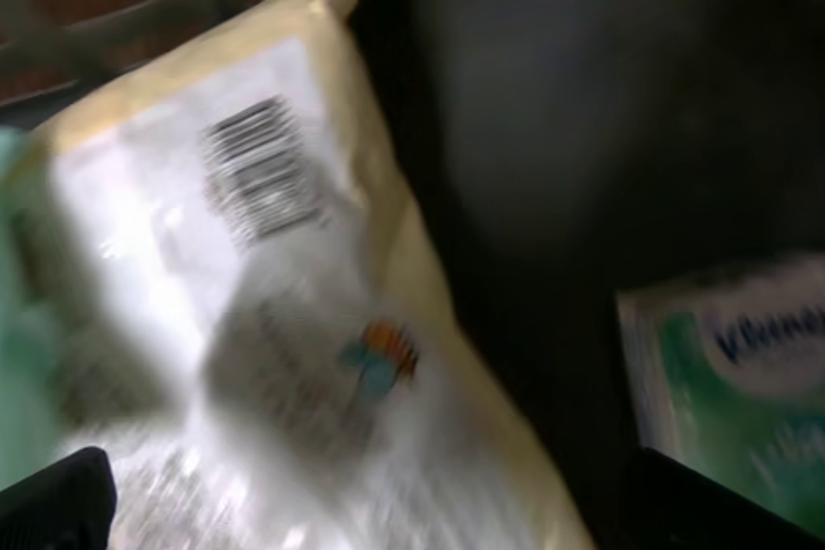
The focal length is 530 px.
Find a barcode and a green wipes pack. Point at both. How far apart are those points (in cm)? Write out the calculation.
Barcode: pixel (254, 148), depth ~ 10.6 cm
Green wipes pack: pixel (746, 339), depth ~ 12.4 cm
Gap across the image ~ 11.9 cm
Depth gap = 12.4 - 10.6 = 1.8 cm
Straight-line distance = sqrt(gap across the image**2 + depth gap**2) = sqrt(11.9**2 + 1.8**2) = 12.0 cm
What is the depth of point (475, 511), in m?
0.111
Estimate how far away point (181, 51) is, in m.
0.114
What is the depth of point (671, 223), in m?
0.145
